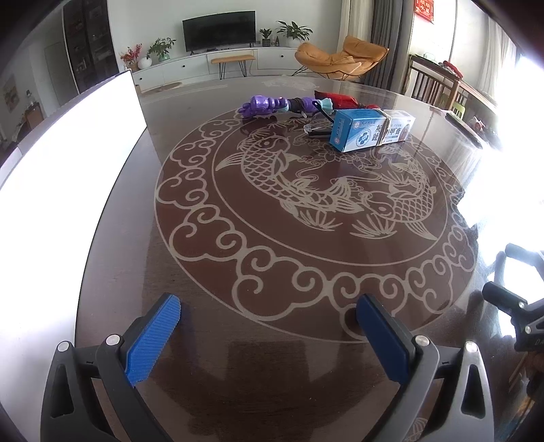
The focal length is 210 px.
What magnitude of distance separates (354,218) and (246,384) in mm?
133

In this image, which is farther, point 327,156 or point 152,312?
point 327,156

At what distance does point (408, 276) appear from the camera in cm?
12.1

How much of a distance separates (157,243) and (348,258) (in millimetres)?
133

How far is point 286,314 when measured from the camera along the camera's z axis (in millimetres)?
111

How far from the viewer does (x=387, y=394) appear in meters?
0.080

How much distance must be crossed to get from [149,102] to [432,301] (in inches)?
21.62

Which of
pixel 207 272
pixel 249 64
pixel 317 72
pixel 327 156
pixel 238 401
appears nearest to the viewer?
pixel 238 401

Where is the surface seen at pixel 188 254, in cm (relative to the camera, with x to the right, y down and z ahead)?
(-5.2, 1.2, 13.2)

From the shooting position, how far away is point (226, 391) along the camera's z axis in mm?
87

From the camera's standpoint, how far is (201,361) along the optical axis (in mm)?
95

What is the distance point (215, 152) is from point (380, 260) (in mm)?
178

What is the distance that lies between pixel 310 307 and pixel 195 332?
6.7 cm

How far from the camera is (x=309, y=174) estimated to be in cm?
17.5

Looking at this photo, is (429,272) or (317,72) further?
(317,72)

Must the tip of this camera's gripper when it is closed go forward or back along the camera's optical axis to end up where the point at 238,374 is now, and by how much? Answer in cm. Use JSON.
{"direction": "back", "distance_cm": 3.8}

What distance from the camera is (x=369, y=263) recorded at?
12.8 cm

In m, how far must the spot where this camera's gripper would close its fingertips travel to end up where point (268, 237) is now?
0.035

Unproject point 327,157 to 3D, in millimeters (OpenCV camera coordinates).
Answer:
(60, -78, 191)

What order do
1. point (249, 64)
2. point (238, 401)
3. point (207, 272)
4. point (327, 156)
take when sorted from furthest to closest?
point (249, 64) > point (327, 156) > point (207, 272) > point (238, 401)

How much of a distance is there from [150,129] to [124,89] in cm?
8.0

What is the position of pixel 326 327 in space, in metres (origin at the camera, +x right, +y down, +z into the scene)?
(0.033, 0.051, 0.106)

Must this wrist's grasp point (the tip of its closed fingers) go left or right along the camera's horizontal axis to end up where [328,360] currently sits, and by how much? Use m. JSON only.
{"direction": "right", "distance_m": 0.034}

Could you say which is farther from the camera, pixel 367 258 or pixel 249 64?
pixel 249 64

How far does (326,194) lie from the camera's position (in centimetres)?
16.2

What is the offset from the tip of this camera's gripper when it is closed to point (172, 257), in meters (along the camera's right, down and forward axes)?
(-0.063, -0.021, 0.000)

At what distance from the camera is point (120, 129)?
18.0 cm
